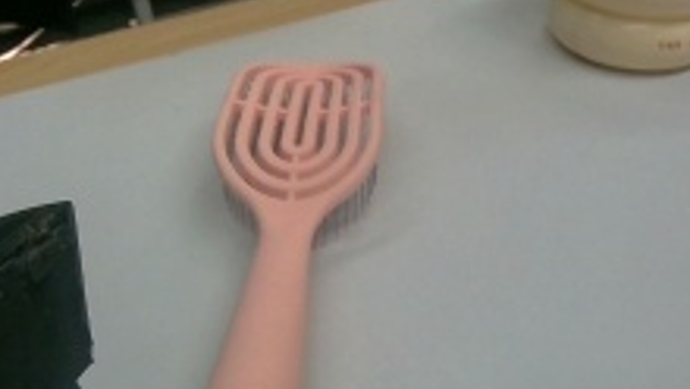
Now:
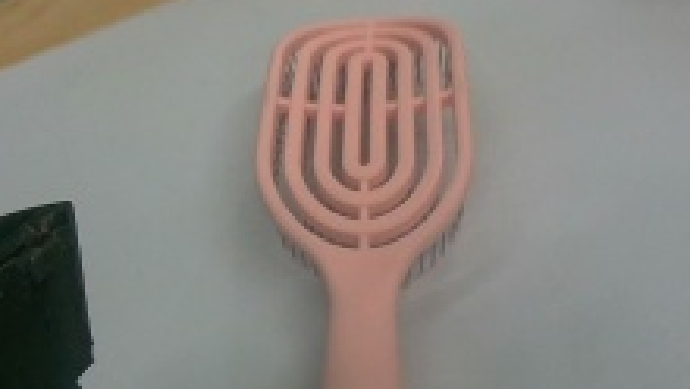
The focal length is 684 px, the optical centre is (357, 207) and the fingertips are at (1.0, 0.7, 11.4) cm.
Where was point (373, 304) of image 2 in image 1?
[292, 238]
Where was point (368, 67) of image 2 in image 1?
[309, 88]
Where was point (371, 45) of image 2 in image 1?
[314, 77]
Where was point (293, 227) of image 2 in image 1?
[238, 183]
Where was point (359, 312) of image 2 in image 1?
[281, 238]
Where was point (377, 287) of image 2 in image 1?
[298, 225]
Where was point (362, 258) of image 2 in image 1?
[288, 206]
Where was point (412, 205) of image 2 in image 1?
[331, 171]
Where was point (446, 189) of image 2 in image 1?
[358, 161]
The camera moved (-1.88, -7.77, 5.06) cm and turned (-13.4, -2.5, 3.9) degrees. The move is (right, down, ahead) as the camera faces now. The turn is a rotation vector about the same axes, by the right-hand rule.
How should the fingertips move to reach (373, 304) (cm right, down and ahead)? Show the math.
In image 1: (292, 238)
Lens distortion: small
With the camera's turn undone = (292, 238) rotated by (13.4, 2.5, -3.9) degrees = (318, 80)
Parallax in y = 80 - 304 = -224 px
Pixels from centre = 80 - 207 = -127 px
Depth = (focal length * move down - pixels from centre * move ahead) / parallax = (684 * (-7.77) - (-127) * 5.06) / (-224) = (-5314.68 - (-642.62)) / (-224) = -4672.06 / (-224) = 20.9 cm
Right of the camera = (x - centre x) * depth / focal length = (373 - 357) * 20.9 / 684 = 0.5 cm
Down from the camera = (y - centre y) * depth / focal length = (304 - 207) * 20.9 / 684 = 3.0 cm
Offset = (right, down, depth) - fingertips = (0.5, 3.0, 20.9) - (1.0, 0.7, 11.4) = (-0.5, 2.3, 9.5) cm
Between the fingers? no
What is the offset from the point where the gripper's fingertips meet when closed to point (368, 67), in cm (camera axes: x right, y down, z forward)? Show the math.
In image 1: (309, 88)
Lens distortion: small
With the camera's turn undone = (309, 88) rotated by (13.4, 2.5, -3.9) degrees = (322, -84)
Parallax in y = -84 - 67 = -151 px
Pixels from centre = -84 - 207 = -291 px
Depth = (focal length * move down - pixels from centre * move ahead) / parallax = (684 * (-7.77) - (-291) * 5.06) / (-151) = (-5314.68 - (-1472.46)) / (-151) = -3842.22 / (-151) = 25.4 cm
Right of the camera = (x - centre x) * depth / focal length = (368 - 357) * 25.4 / 684 = 0.4 cm
Down from the camera = (y - centre y) * depth / focal length = (67 - 207) * 25.4 / 684 = -5.2 cm
Offset = (right, down, depth) - fingertips = (0.4, -5.2, 25.4) - (1.0, 0.7, 11.4) = (-0.6, -5.9, 14.0) cm
Between the fingers? no
